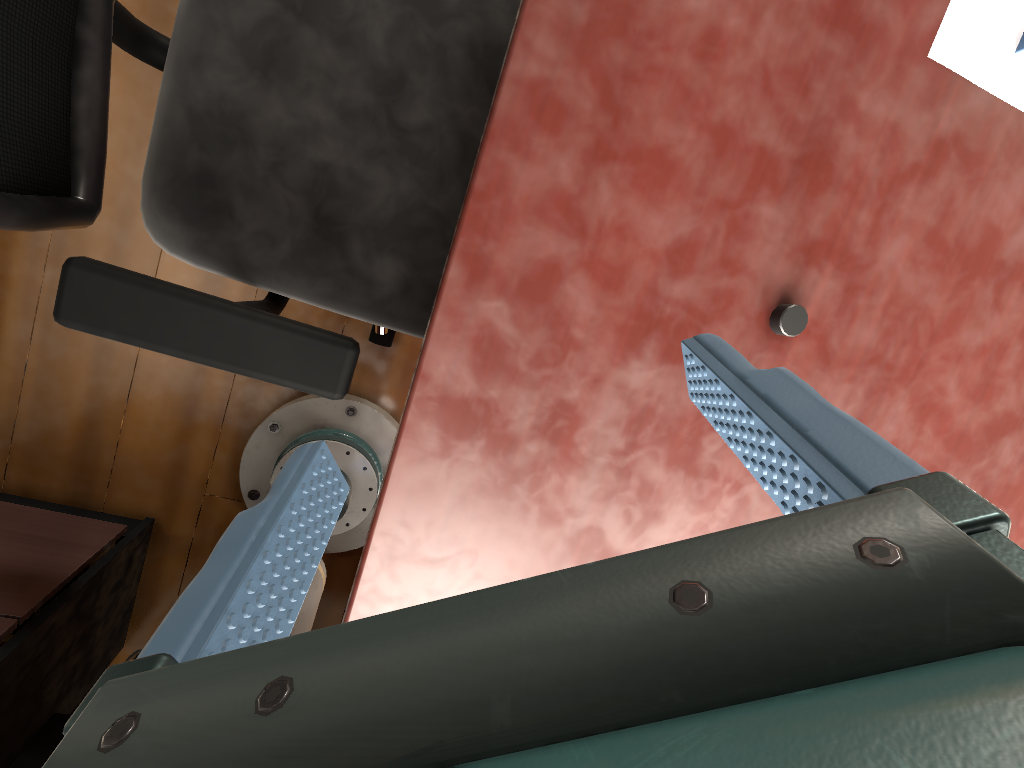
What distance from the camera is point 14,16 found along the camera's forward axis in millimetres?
406

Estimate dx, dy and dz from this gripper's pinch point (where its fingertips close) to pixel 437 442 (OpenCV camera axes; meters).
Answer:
(-0.063, 0.041, 0.281)

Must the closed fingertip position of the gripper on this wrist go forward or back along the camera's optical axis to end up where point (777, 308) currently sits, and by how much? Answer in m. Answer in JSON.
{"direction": "forward", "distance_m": 0.309}

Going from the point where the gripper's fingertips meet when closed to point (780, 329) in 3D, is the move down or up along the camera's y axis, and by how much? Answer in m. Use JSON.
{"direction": "up", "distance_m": 0.061}

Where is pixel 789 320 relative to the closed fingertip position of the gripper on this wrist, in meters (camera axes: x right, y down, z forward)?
(0.256, -0.069, 0.301)

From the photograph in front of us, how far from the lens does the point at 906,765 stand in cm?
3.7

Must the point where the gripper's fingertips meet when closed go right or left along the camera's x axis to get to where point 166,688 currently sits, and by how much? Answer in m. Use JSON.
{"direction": "left", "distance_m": 0.044}

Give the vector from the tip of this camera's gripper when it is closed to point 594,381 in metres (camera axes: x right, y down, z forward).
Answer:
(0.077, -0.013, 0.295)

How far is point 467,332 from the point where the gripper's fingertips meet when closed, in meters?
0.273

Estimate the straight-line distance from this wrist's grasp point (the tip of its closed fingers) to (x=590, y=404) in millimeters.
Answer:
309

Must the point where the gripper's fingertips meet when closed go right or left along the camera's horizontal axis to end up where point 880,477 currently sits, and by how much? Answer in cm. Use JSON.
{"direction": "right", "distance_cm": 6.0}

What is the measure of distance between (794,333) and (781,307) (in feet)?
0.088

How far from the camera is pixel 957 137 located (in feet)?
1.518

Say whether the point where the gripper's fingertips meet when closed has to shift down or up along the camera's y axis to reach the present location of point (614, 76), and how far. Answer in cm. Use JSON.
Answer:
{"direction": "up", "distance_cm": 25.7}

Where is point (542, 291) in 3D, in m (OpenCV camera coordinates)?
(0.026, -0.079, 0.422)

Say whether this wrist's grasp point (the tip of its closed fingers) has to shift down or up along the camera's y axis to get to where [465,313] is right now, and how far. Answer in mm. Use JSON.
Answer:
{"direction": "up", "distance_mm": 70}

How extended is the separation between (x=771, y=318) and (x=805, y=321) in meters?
0.029

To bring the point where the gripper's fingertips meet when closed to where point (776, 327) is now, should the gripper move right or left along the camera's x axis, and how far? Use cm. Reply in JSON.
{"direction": "right", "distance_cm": 24.8}

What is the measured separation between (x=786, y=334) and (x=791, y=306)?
0.026 meters

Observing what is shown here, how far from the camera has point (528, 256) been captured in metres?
0.413
